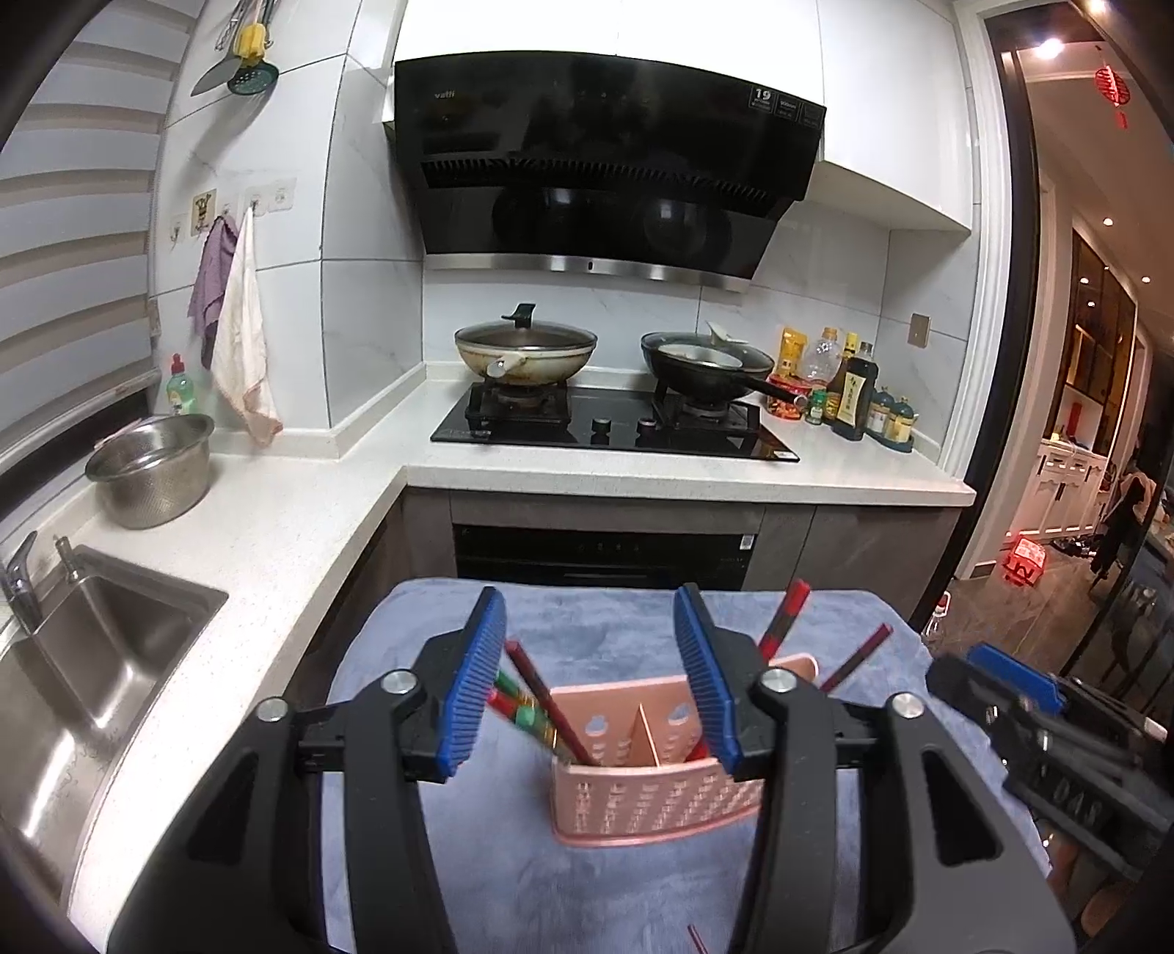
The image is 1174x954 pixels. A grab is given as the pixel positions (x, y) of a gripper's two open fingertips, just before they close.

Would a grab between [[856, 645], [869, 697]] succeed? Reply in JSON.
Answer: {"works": true}

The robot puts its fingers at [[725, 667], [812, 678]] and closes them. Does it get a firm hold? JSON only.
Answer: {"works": false, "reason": "misses"}

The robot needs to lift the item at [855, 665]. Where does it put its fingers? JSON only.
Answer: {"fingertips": [[843, 652], [862, 688]]}

